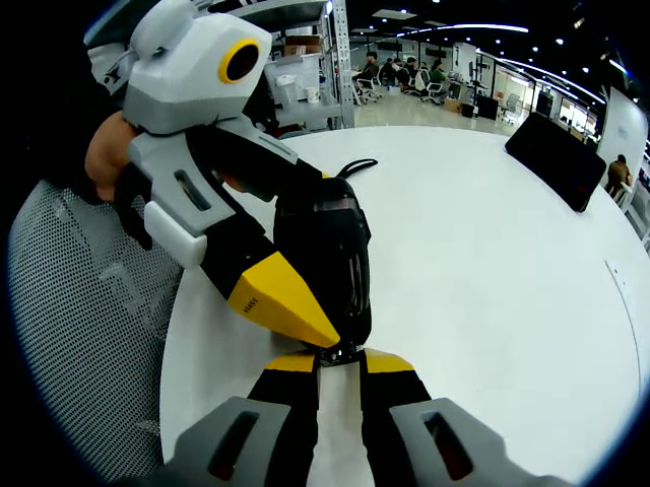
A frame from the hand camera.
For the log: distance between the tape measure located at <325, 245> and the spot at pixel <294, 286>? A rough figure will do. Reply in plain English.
As the crow flies, the tape measure located at <325, 245> to the spot at pixel <294, 286> is 0.02 m.
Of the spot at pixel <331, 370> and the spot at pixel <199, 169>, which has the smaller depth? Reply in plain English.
Of the two, the spot at pixel <331, 370> and the spot at pixel <199, 169>, the one nearest the camera is the spot at pixel <199, 169>.
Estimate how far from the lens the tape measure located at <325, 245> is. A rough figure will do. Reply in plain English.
The range from the camera to the tape measure located at <325, 245> is 0.09 m.
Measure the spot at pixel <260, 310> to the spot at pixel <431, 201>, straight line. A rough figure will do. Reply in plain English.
As the crow flies, the spot at pixel <260, 310> to the spot at pixel <431, 201> is 0.22 m.
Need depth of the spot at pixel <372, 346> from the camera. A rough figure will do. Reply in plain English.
Seen from the camera, the spot at pixel <372, 346> lies at a depth of 0.13 m.
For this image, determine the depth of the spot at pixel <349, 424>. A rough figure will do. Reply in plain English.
From the lens, the spot at pixel <349, 424> is about 0.10 m away.
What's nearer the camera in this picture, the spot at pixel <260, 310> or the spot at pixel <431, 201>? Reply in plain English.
Weighing the spot at pixel <260, 310> against the spot at pixel <431, 201> for camera distance, the nearer is the spot at pixel <260, 310>.
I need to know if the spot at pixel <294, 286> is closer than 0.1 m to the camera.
Yes
